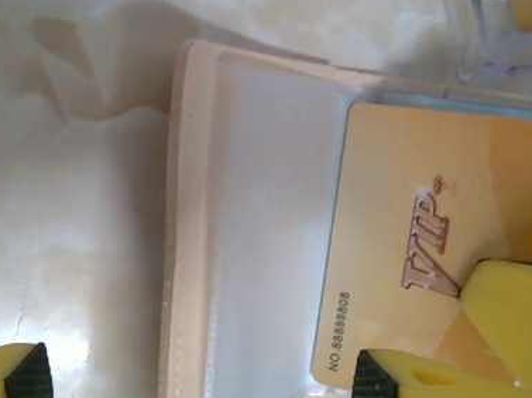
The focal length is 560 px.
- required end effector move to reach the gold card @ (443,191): 0.065 m to the right; 0.001 m up; 0.064 m forward
